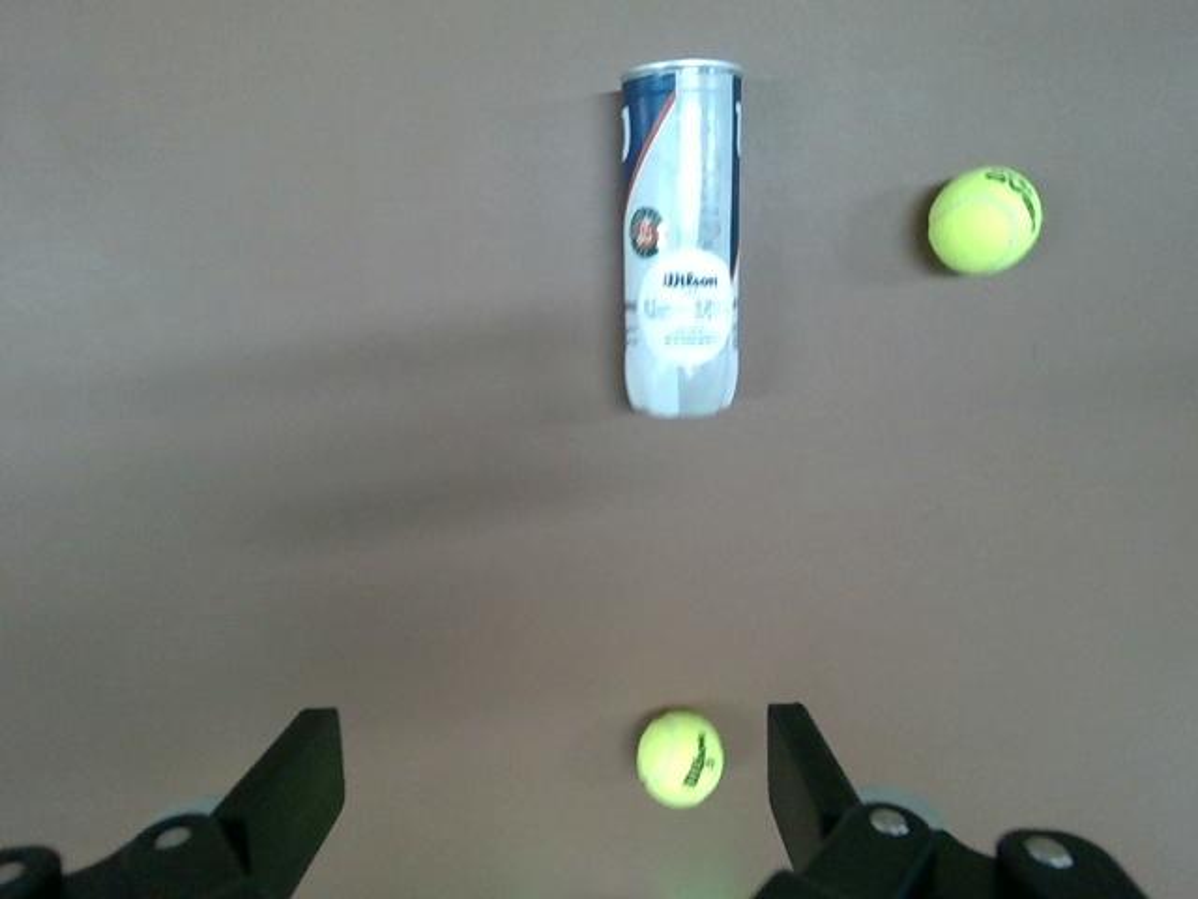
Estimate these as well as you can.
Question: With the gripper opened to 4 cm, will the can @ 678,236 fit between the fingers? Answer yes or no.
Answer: no

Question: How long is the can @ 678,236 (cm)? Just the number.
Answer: 21.1

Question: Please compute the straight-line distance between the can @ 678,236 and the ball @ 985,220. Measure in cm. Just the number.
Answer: 19.6

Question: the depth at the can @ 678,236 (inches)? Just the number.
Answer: 17.3

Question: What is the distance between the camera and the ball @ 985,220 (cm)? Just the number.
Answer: 45.2

